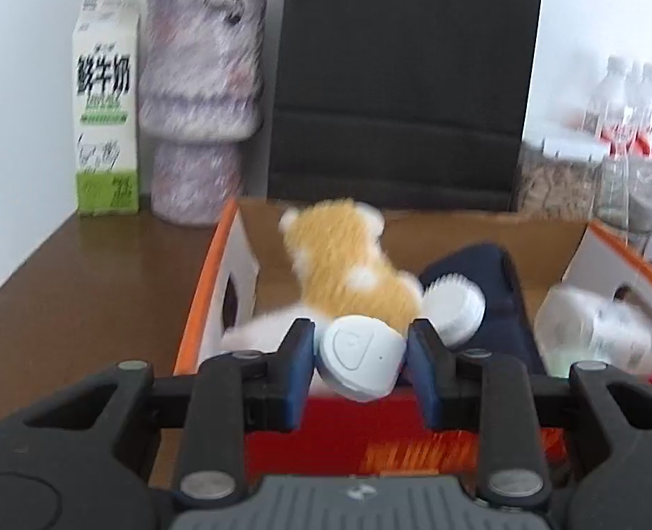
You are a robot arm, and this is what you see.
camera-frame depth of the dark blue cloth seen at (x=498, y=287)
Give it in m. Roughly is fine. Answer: Approx. 0.32 m.
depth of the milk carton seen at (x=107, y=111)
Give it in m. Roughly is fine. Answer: Approx. 0.51 m.
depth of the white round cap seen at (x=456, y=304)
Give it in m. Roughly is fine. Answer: Approx. 0.30 m.
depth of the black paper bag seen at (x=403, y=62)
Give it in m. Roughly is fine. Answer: Approx. 0.48 m.
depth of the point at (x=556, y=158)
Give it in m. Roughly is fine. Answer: Approx. 0.51 m.
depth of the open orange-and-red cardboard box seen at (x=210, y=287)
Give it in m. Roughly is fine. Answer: Approx. 0.30 m.
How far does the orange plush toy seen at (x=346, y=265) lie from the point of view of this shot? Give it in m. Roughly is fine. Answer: Approx. 0.30 m.
